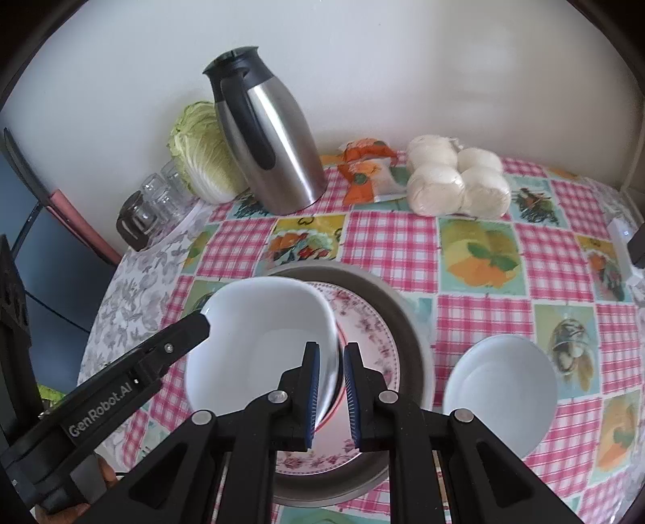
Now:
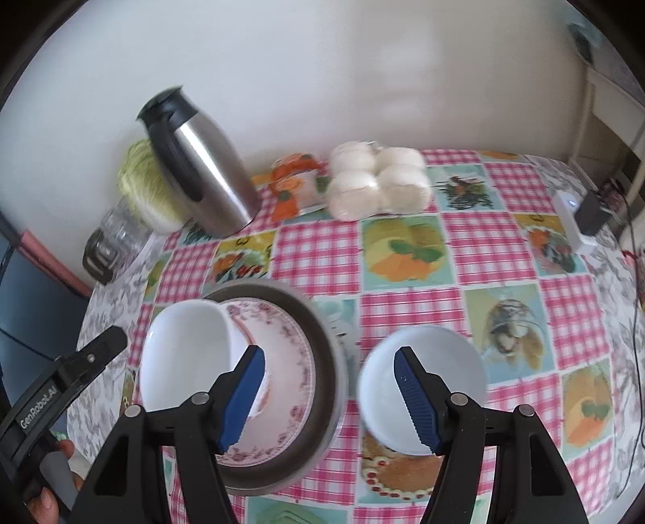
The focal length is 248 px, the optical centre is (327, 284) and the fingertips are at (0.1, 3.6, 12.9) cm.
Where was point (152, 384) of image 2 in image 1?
[201, 372]
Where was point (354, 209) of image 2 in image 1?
[435, 205]
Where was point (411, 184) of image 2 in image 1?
[496, 188]
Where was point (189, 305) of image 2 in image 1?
[266, 282]
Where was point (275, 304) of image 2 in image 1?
[356, 293]
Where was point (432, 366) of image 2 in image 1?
[508, 378]
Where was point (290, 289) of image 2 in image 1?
[373, 278]
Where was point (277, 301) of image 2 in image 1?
[358, 290]
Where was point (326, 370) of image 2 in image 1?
[409, 373]
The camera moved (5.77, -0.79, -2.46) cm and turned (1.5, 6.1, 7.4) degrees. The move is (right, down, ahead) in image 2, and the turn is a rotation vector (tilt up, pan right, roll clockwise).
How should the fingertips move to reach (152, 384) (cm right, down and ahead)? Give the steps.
In image 1: (201, 372)
Lens distortion: too large to triangulate
Estimated depth ~ 16.6 cm
Right of the camera ~ -15.5 cm
Down from the camera ~ 8.9 cm
Offset = (right, down, depth) - fingertips = (-15.5, 8.9, 16.6) - (0.1, 3.6, 12.9) = (-15.6, 5.3, 3.7) cm
Is that point where the fingertips would close? no
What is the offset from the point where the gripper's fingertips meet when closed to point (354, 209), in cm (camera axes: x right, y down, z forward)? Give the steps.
In image 1: (435, 205)
Lens distortion: too large to triangulate
Estimated depth ~ 33.1 cm
Right of the camera ~ 3.9 cm
Down from the camera ~ -10.3 cm
Offset = (right, down, depth) - fingertips = (3.9, -10.3, 33.1) - (0.1, 3.6, 12.9) = (3.8, -13.9, 20.2) cm
Is that point where the fingertips would close? no
